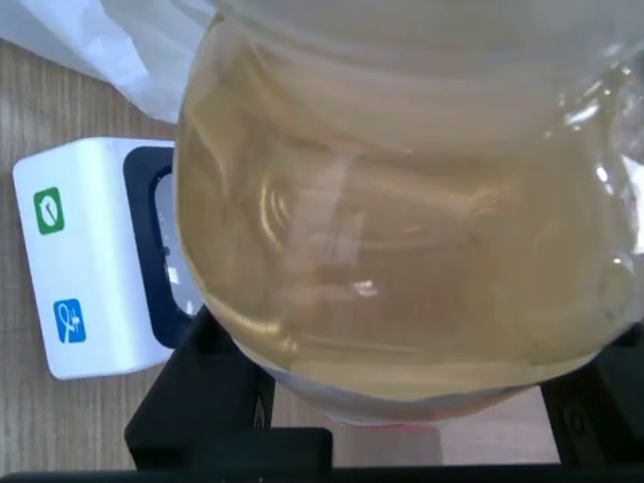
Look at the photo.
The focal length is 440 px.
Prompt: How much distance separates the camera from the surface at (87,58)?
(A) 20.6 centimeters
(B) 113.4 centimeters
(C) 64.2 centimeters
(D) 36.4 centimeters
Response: (A) 20.6 centimeters

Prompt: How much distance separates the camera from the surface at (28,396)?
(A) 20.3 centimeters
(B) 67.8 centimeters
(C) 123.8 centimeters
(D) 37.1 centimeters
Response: (A) 20.3 centimeters

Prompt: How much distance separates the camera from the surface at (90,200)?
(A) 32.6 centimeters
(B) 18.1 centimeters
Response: (B) 18.1 centimeters

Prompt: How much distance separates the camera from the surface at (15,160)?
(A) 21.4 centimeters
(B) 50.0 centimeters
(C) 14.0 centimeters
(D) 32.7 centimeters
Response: (A) 21.4 centimeters

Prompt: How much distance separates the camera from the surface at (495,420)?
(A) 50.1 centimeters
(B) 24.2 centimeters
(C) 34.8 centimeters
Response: (A) 50.1 centimeters

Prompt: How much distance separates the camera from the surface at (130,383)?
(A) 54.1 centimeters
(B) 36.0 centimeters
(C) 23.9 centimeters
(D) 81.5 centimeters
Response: (C) 23.9 centimeters

